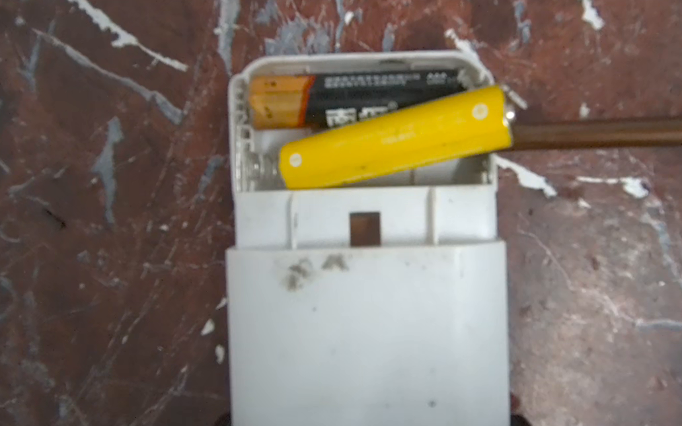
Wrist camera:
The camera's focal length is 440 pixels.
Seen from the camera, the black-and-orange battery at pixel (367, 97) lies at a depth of 8 cm.
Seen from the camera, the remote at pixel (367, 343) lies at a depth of 8 cm.
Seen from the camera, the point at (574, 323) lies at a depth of 9 cm.
